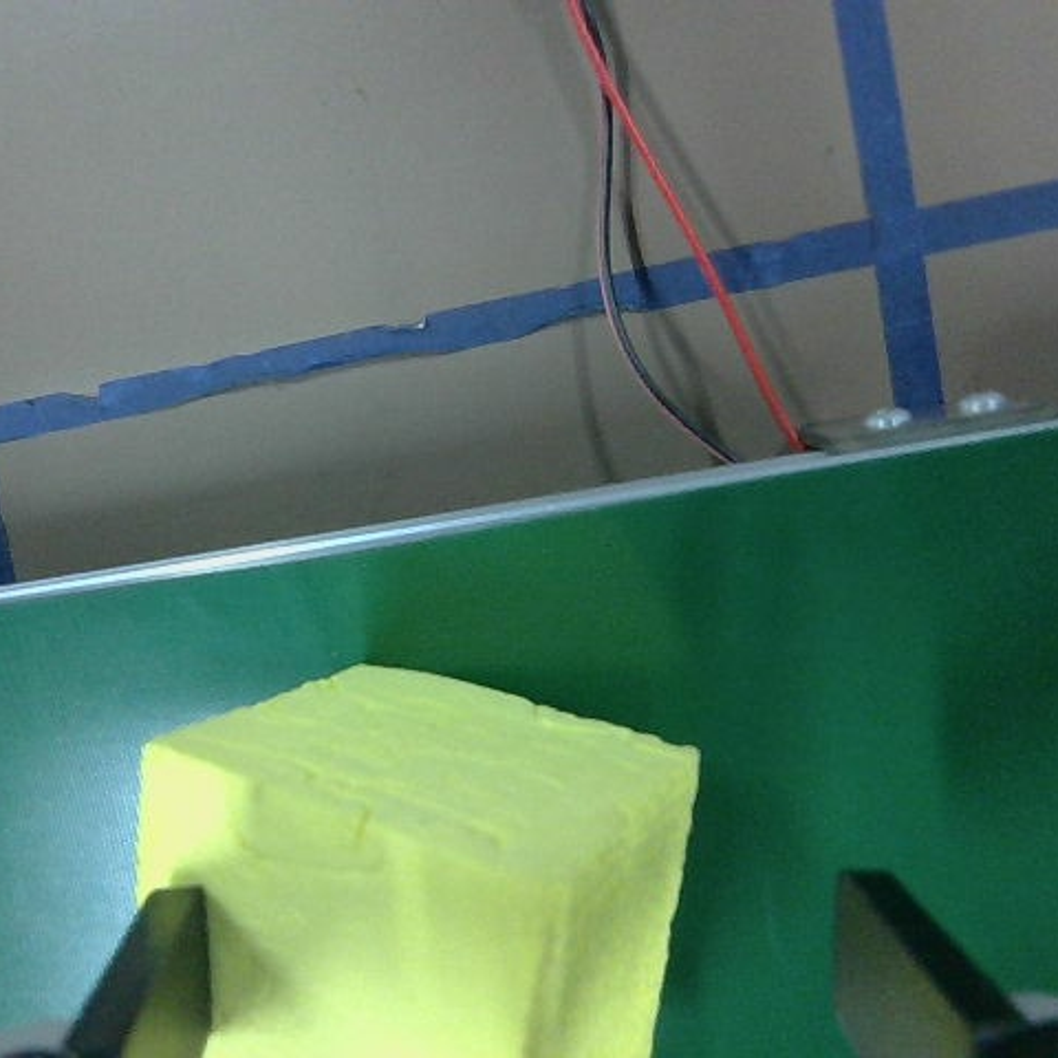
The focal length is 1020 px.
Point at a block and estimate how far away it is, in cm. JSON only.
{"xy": [413, 882], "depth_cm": 12.4}
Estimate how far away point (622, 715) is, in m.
0.18
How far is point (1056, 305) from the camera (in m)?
0.21
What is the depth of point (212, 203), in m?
0.26
